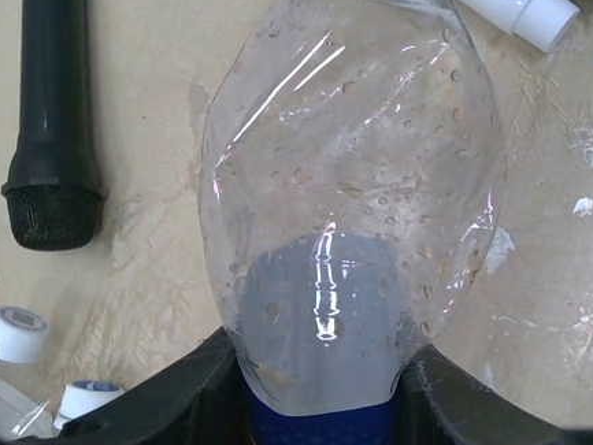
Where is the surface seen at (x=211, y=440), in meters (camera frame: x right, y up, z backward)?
(-0.014, -0.037, -0.092)

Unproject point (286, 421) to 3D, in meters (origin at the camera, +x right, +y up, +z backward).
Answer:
(-0.002, -0.035, -0.094)

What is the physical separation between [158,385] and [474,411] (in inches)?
2.07

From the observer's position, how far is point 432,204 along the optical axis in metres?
0.090

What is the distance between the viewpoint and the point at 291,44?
83 mm

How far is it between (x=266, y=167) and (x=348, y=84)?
0.018m

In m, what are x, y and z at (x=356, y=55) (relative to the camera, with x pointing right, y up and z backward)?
(0.009, 0.025, -0.081)

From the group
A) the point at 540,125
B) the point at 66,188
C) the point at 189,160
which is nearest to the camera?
the point at 540,125

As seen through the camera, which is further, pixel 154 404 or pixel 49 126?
pixel 49 126

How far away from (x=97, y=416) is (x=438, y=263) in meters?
0.059

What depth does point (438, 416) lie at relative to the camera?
7.4 centimetres

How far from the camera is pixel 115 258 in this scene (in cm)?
32.8

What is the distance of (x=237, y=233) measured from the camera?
0.088m

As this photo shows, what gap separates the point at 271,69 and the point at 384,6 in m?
0.020

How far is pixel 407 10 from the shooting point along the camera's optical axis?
0.080 meters

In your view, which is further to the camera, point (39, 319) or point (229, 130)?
point (39, 319)

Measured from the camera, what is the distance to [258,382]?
94mm

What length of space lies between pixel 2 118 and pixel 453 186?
355 millimetres

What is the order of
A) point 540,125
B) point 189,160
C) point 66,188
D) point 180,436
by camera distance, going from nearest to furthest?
point 180,436
point 540,125
point 66,188
point 189,160

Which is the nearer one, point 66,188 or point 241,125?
point 241,125

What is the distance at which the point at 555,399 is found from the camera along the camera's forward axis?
0.247 m

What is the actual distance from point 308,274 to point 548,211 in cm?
21.2

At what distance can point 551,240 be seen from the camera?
256 mm
